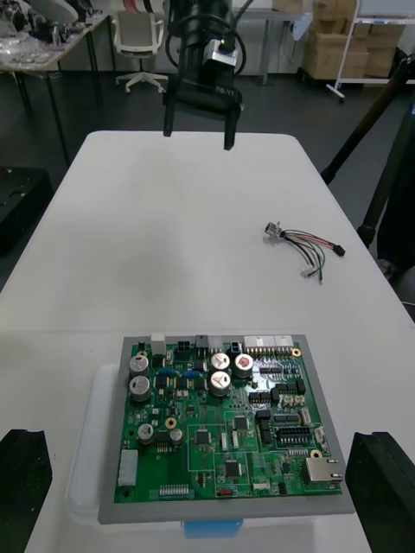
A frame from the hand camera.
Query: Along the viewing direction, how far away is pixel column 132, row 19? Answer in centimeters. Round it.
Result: 363 cm.
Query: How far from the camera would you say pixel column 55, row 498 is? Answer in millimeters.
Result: 362 mm, roughly.
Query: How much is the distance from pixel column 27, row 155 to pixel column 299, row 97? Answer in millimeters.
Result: ~3166 mm
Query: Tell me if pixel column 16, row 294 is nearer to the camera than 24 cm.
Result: no
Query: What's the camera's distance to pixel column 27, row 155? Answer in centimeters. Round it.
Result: Estimated at 265 cm.
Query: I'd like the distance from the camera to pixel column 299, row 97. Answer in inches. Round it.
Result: That's 161 in.
